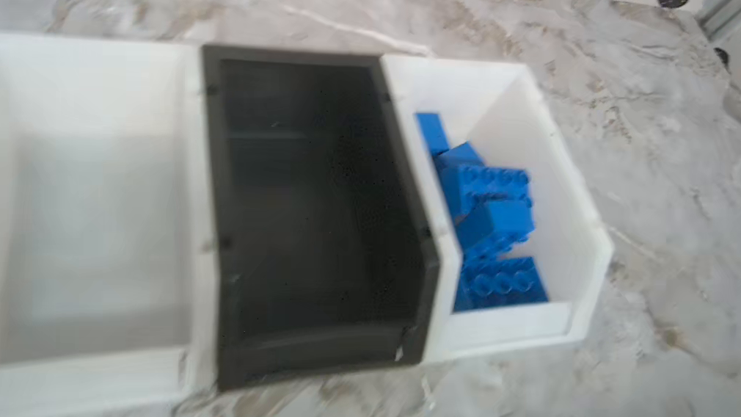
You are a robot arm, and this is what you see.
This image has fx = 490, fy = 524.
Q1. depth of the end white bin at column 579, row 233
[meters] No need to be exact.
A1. 0.32 meters

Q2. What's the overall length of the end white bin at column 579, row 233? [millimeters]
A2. 184 millimeters

